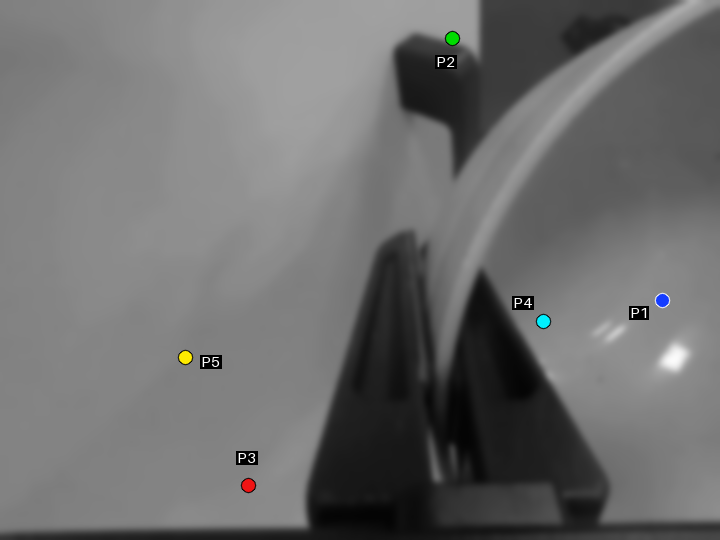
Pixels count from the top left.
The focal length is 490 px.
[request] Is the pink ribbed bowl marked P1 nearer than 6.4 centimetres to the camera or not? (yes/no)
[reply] no
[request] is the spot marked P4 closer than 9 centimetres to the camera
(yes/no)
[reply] no
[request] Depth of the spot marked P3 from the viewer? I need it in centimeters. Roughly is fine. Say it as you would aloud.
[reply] eighteen centimetres
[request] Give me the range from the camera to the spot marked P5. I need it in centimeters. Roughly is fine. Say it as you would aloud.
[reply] thirteen centimetres
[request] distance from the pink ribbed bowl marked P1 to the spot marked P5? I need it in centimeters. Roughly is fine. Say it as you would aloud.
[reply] fourteen centimetres
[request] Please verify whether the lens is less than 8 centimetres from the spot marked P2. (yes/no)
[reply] no
